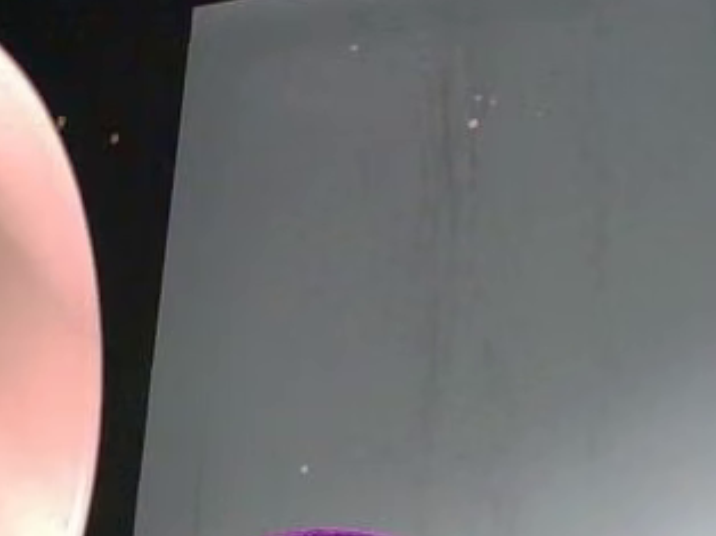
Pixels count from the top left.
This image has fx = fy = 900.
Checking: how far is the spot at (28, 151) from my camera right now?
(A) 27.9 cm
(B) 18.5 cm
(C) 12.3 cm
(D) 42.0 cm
(B) 18.5 cm
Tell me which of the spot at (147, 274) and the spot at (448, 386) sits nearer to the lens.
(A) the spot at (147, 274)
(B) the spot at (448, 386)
(A) the spot at (147, 274)
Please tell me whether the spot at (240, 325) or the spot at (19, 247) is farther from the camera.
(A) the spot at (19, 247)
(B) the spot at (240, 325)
(B) the spot at (240, 325)
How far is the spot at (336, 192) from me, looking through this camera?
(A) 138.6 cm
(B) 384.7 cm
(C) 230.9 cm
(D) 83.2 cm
(D) 83.2 cm
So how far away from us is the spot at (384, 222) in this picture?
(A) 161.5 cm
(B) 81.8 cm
(B) 81.8 cm
